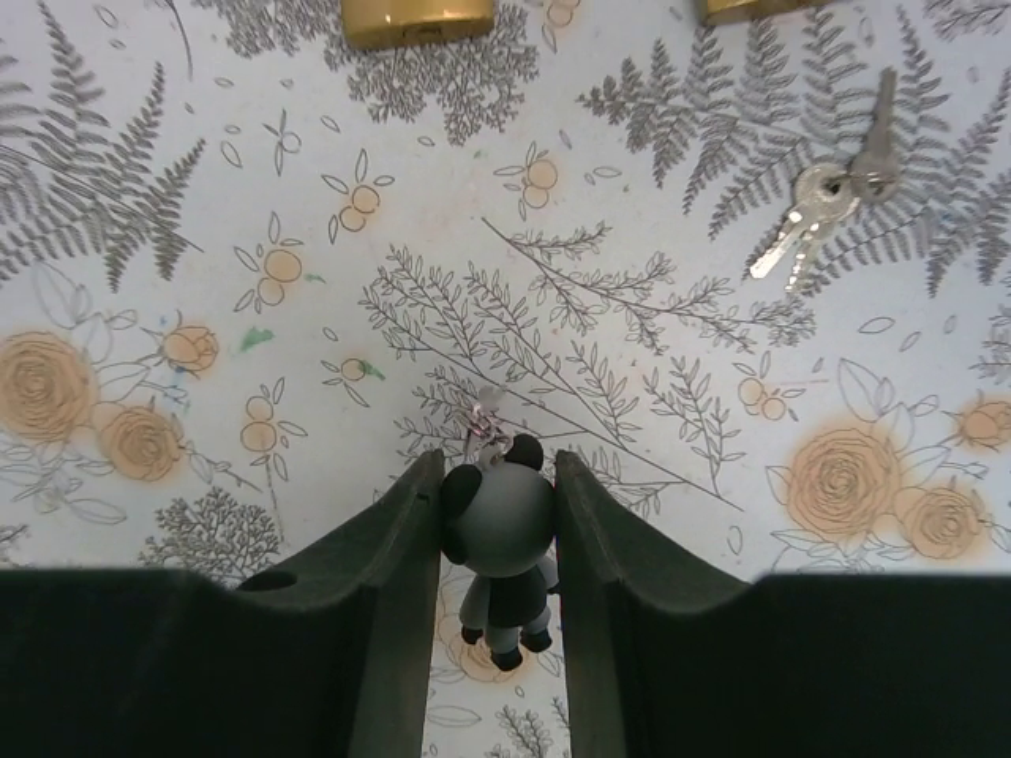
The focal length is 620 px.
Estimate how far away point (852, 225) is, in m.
0.213
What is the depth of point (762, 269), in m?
0.214
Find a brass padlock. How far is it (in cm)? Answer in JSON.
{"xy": [376, 24], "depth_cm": 19.0}
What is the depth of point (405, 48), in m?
0.206
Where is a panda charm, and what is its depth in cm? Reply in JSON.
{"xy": [496, 504], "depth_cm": 12.7}
